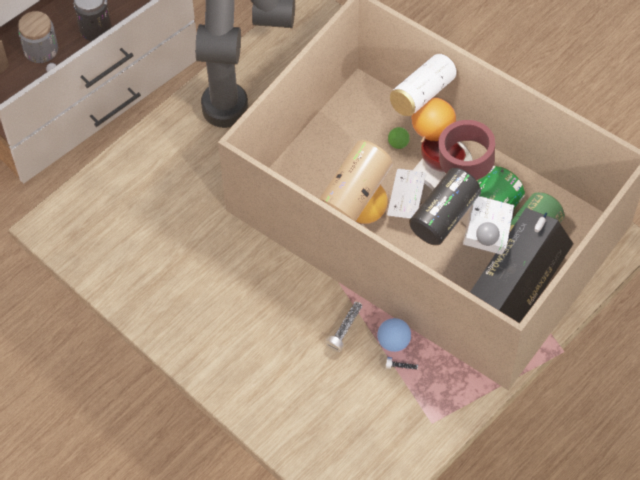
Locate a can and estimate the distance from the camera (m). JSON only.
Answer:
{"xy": [445, 206], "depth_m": 2.614}

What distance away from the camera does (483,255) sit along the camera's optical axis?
280.9 cm

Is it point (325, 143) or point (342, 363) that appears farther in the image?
point (325, 143)

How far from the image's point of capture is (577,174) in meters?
2.814

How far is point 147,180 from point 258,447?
0.561 meters

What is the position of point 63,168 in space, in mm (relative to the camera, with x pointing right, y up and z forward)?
(-613, 171, 3832)

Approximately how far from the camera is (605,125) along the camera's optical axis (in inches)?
152.73

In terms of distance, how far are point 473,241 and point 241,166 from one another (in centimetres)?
40.7

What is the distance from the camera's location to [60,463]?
11.326 feet

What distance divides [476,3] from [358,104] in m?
1.197

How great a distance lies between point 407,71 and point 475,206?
1.181 feet

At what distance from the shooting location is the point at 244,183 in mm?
2730

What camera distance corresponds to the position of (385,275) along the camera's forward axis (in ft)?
8.693

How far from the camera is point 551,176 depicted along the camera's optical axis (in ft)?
9.421

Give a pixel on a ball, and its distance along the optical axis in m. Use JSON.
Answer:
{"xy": [394, 335], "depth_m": 2.676}

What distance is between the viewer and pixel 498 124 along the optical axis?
2.854 metres

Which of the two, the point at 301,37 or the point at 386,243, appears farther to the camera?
the point at 301,37

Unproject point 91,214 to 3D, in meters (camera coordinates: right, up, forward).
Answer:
(-0.408, 0.046, 2.863)

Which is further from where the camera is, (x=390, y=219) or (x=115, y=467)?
(x=115, y=467)
